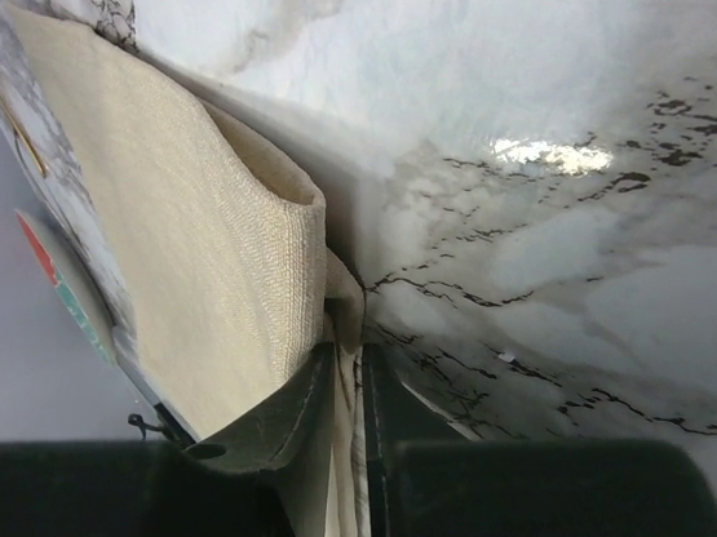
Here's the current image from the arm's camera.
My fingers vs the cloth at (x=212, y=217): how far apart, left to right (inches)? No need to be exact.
Left: 2 in
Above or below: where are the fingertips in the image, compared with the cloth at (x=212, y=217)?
Below
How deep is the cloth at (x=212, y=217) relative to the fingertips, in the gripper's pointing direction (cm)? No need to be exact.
6 cm
